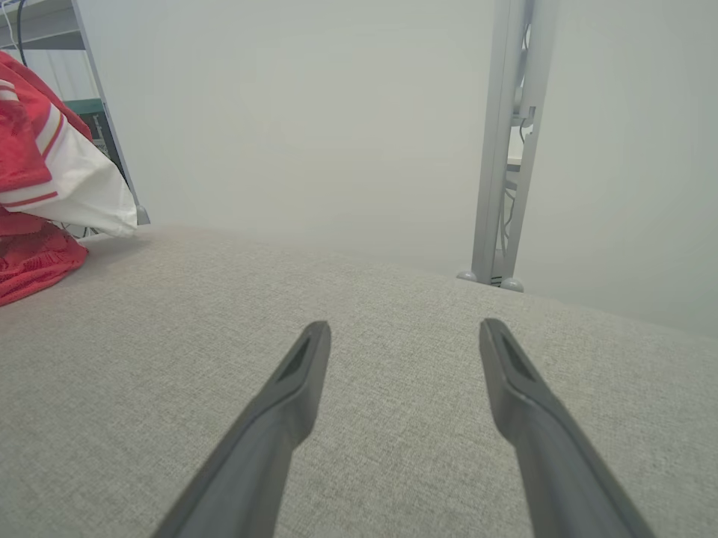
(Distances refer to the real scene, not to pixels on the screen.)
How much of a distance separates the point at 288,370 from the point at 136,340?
21.6 centimetres

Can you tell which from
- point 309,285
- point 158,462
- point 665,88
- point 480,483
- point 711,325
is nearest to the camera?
point 480,483

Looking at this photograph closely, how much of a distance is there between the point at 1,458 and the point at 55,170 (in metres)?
0.256

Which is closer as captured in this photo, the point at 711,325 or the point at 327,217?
the point at 711,325

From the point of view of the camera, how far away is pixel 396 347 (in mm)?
231

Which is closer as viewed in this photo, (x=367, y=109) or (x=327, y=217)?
(x=367, y=109)

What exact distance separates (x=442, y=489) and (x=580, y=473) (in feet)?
0.341

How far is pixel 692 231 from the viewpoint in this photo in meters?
0.431

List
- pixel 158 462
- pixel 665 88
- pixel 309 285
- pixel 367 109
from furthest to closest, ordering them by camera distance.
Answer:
pixel 367 109
pixel 665 88
pixel 309 285
pixel 158 462

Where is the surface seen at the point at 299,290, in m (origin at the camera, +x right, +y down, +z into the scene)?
(-0.050, 0.018, 0.317)

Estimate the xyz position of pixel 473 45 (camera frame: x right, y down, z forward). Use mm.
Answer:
(153, -301, 502)

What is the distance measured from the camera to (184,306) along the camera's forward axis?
298 millimetres

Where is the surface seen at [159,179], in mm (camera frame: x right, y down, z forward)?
(-512, -228, 1028)

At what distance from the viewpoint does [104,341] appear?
25.9cm

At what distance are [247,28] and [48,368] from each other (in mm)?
665

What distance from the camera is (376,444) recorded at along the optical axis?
0.538 feet

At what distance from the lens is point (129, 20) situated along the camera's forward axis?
0.856 metres

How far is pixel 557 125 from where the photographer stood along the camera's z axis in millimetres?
486

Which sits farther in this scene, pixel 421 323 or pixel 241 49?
pixel 241 49

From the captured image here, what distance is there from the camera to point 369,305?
0.939 feet

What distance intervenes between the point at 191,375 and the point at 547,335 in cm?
22.9

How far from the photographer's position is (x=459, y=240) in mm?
618

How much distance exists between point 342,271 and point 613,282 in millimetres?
422
